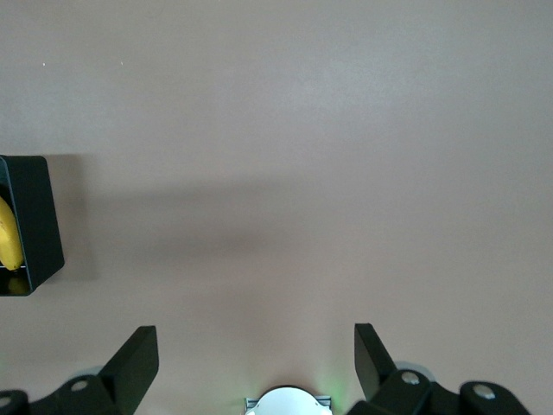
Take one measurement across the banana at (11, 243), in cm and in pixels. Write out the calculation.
True size ≈ 10.7 cm
Opposite edges: (11, 211), (11, 270)
Size in the image = 270 − 211 = 59 px
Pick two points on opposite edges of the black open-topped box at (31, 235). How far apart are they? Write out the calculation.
True size ≈ 23.8 cm
Opposite edges: (31, 156), (31, 292)
Size in the image = 292 − 156 = 136 px
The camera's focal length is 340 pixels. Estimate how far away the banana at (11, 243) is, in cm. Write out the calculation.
Distance from the camera = focal length × true size / size in the image = 340 × 10.7 / 59 = 61.7 cm
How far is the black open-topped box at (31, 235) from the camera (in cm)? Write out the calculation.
Distance from the camera = focal length × true size / size in the image = 340 × 23.8 / 136 = 59.5 cm
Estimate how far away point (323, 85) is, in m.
0.57
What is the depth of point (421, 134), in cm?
58.1
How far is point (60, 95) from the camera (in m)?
0.59
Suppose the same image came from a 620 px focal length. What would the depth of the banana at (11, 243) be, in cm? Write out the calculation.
Distance from the camera = focal length × true size / size in the image = 620 × 10.7 / 59 = 112.4 cm
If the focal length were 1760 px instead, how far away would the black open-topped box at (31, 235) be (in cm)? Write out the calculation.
Distance from the camera = focal length × true size / size in the image = 1760 × 23.8 / 136 = 308.0 cm
